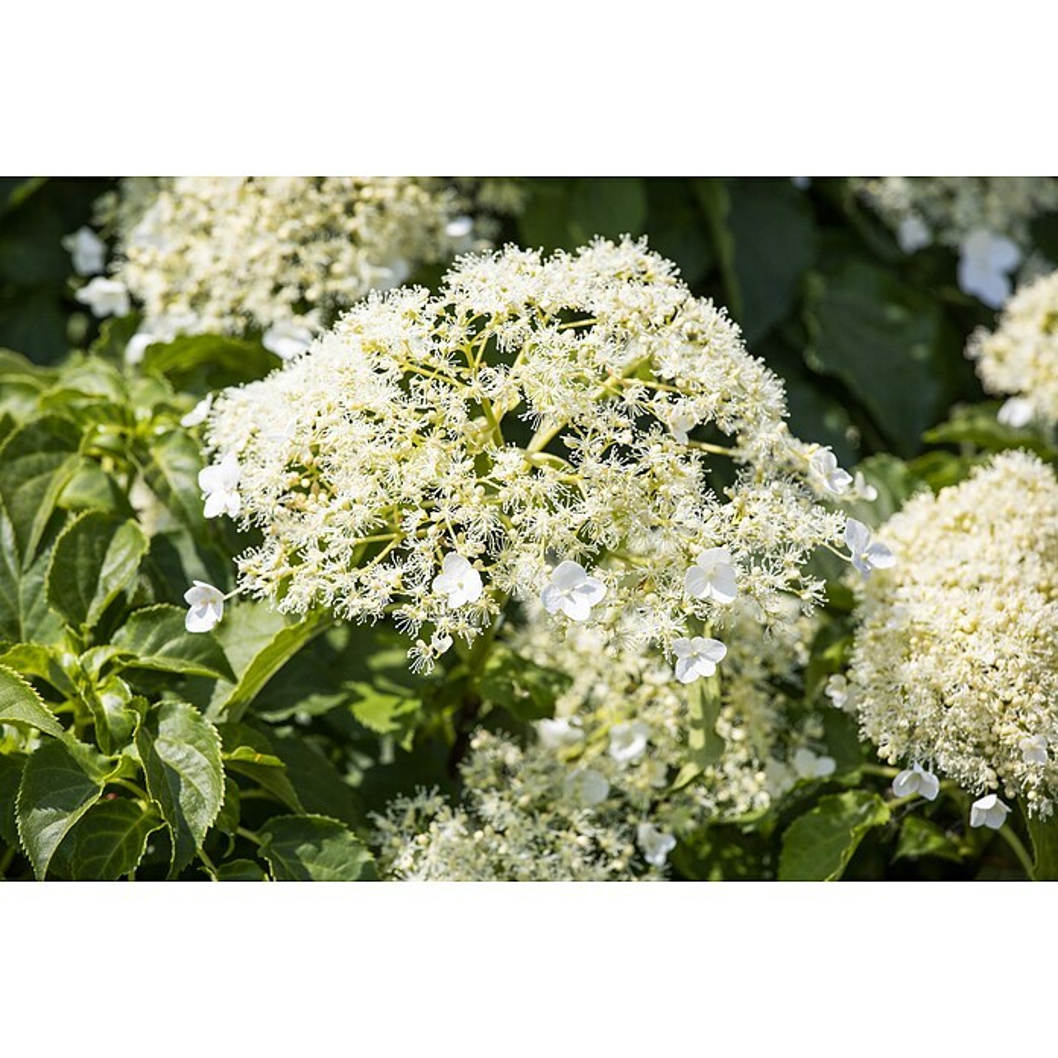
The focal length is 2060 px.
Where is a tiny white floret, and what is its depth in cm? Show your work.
Pixel: (572, 592)
Endpoints: (540, 593), (605, 590)
Apparent size = sqrt((605 - 540)^2 + (593 - 590)^2) = 65 px
Real size: about 1.9 cm
Distance = focal length * real size / apparent size = 2060 * 1.9 / 65 = 60.2 cm
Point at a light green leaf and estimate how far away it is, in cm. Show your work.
Pixel: (183, 774)
Endpoints: (171, 701), (190, 861)
Apparent size = sqrt((190 - 171)^2 + (861 - 701)^2) = 161 px
Real size: about 4.9 cm
Distance = focal length * real size / apparent size = 2060 * 4.9 / 161 = 62.7 cm
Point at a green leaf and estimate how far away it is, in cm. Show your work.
Pixel: (882, 347)
Endpoints: (833, 271), (931, 423)
Apparent size = sqrt((931 - 833)^2 + (423 - 271)^2) = 181 px
Real size: about 8.4 cm
Distance = focal length * real size / apparent size = 2060 * 8.4 / 181 = 95.6 cm
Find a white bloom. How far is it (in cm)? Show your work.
Pixel: (987, 266)
Endpoints: (984, 230), (991, 307)
Apparent size = sqrt((991 - 984)^2 + (307 - 230)^2) = 77 px
Real size: about 3.8 cm
Distance = focal length * real size / apparent size = 2060 * 3.8 / 77 = 101.7 cm
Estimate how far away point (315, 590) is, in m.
0.61
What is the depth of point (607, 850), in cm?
70.4
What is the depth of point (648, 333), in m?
0.63
